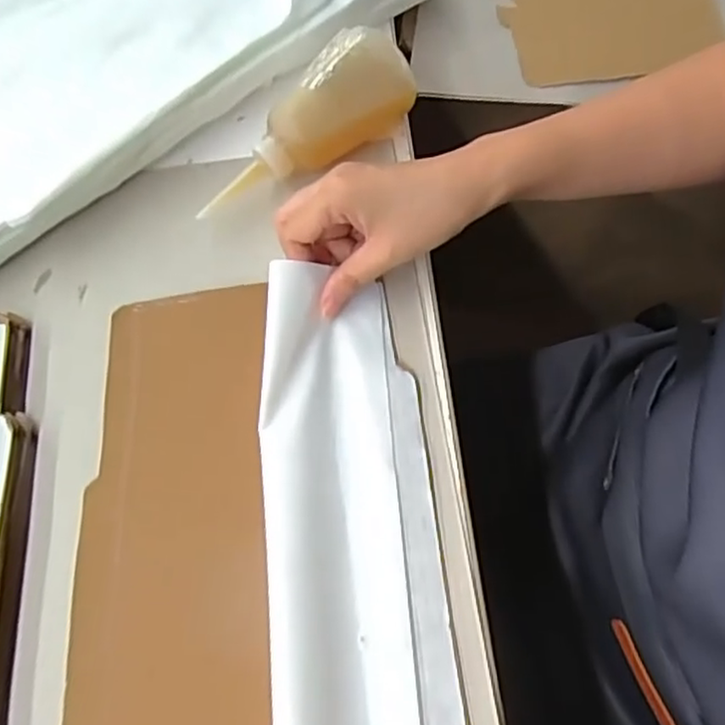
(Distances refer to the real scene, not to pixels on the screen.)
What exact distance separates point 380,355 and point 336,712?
0.187 metres

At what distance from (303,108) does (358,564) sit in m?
0.285

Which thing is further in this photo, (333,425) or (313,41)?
(313,41)

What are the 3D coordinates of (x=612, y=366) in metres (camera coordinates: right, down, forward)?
(0.197, 0.002, 0.508)

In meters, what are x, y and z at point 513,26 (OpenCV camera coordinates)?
(0.132, -0.293, 0.545)

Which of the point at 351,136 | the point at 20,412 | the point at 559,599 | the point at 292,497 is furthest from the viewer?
the point at 559,599

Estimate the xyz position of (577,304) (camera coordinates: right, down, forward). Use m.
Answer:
(0.273, -0.075, 0.815)

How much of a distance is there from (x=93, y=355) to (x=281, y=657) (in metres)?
0.216

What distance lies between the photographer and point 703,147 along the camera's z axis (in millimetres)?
385

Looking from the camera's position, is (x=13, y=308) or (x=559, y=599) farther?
(x=559, y=599)

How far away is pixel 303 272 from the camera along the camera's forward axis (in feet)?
1.314

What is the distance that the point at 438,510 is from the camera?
370 millimetres

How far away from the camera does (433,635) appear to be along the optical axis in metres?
0.343

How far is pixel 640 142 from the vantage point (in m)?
0.383

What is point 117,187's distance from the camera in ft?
1.514

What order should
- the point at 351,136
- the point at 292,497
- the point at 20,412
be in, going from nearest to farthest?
the point at 292,497
the point at 20,412
the point at 351,136

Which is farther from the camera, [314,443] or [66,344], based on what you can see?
[66,344]

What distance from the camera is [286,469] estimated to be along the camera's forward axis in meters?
0.373

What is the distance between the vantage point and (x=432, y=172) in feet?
1.204

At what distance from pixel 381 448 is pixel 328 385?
4.9cm

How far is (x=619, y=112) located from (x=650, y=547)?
0.246 meters

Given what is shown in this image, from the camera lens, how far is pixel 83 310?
0.441m

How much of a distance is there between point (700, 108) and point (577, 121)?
0.243 ft
